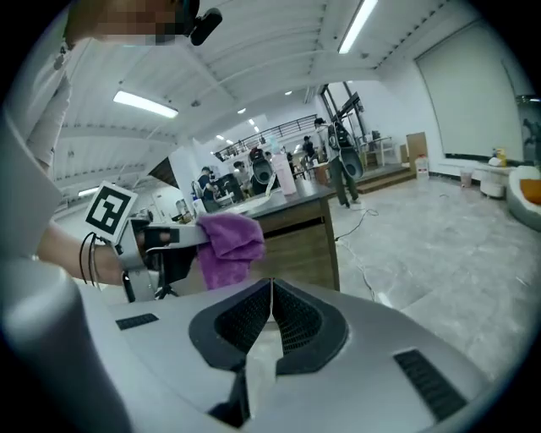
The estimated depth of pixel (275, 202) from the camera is 384 mm.
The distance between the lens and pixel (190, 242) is 165 mm.
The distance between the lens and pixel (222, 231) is 170 mm.
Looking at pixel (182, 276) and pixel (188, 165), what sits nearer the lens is pixel (182, 276).
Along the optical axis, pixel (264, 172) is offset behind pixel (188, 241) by 1918 mm.
